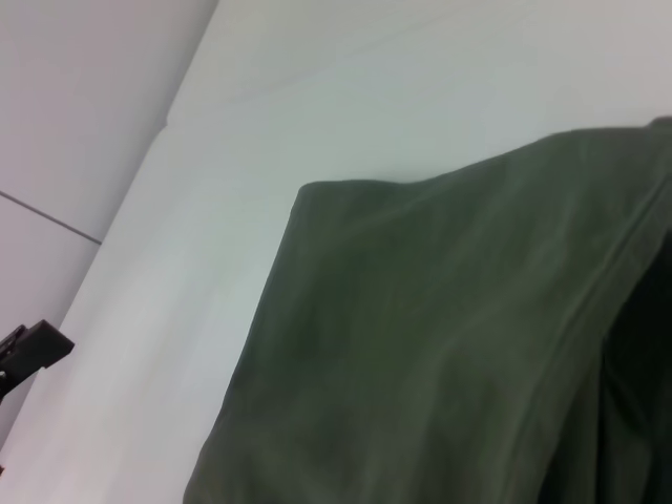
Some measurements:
> The spot at 442,35 to the spot at 187,75, how far, in inches? Just the number.
19.2
> The spot at 198,102 to the spot at 564,421, how far, in inches? Just the number.
24.7
> The spot at 603,477 to the spot at 520,33, how far, in inches? Just the number.
9.9
> Can you tell how far the spot at 24,187 is from the camera, in inches? Just the number.
28.7
> The spot at 198,102 and the spot at 442,35: which is further from the camera?
spot at 198,102
> What's the camera depth reading for the spot at 187,75, in inches? Just the number.
32.5
> Give the depth of the spot at 564,421 relative to the camera. (Unit: inches) Just the number.
8.4
> Depth to the spot at 603,477, please. (Unit: inches) Just the number.
8.5
